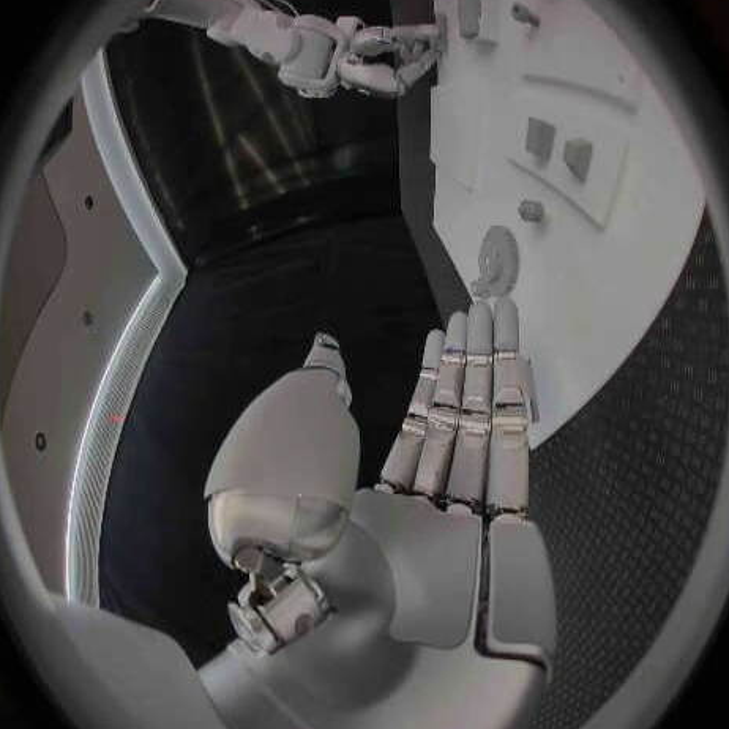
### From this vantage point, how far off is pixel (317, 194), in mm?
I'd estimate 1270 mm.

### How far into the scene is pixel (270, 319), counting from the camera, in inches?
Somewhere near 37.0 in.

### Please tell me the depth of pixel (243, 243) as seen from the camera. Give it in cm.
It's roughly 145.1 cm from the lens.

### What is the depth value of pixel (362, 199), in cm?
Close to 128.8 cm.

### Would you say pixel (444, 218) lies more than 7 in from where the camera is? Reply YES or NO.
YES.

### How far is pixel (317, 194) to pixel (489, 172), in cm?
Somewhere around 141.0 cm.

